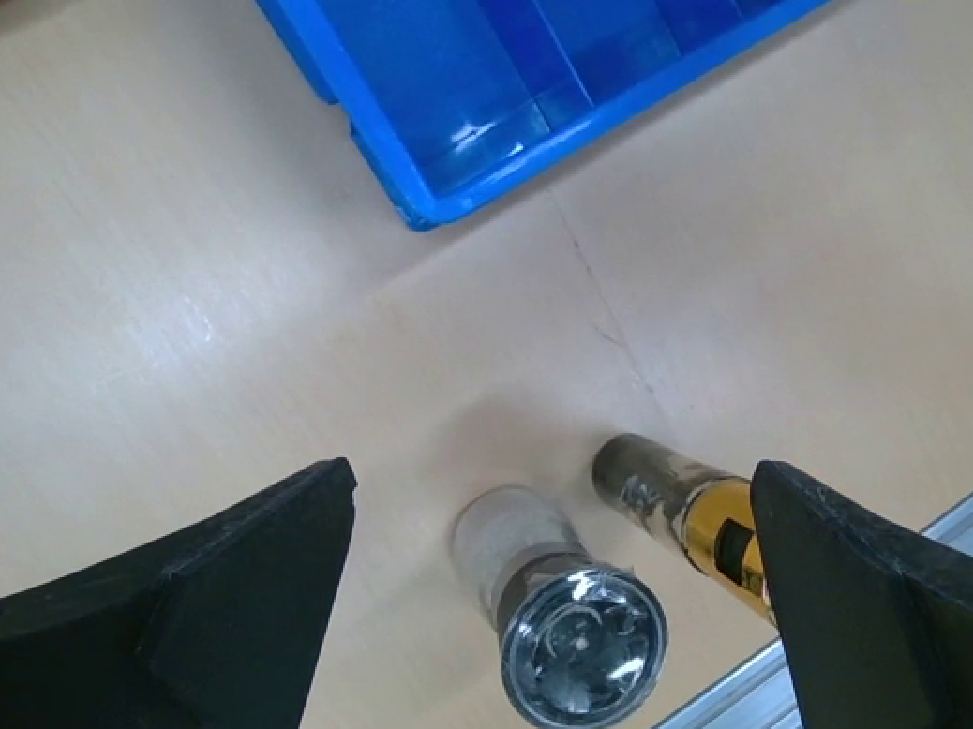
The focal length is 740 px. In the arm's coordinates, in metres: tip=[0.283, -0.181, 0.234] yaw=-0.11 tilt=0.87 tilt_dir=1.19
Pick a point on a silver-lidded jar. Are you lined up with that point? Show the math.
Silver-lidded jar: at (582, 626)
Going straight down, the gripper lands at: (436, 400)
Error right in the picture ≈ 0.035 m
Error up in the picture ≈ -0.073 m
Picture right, in the arm's axes = (cos(yaw), sin(yaw)) = (cos(-0.11), sin(-0.11)) = (0.994, -0.110)
Picture up, in the arm's axes = (-sin(yaw), cos(yaw)) = (0.110, 0.994)
Move = error right × picture right + error up × picture up = 0.035 × (0.994, -0.110) + (-0.073) × (0.110, 0.994) = (0.027, -0.076) m
Target = tip + move = (0.283, -0.181) + (0.027, -0.076) = (0.310, -0.257) m
Length of the move = √(0.027² + (-0.076)²) = 0.081 m
Lined up (within 0.02 m)? 0.081 ≥ 0.02, so no
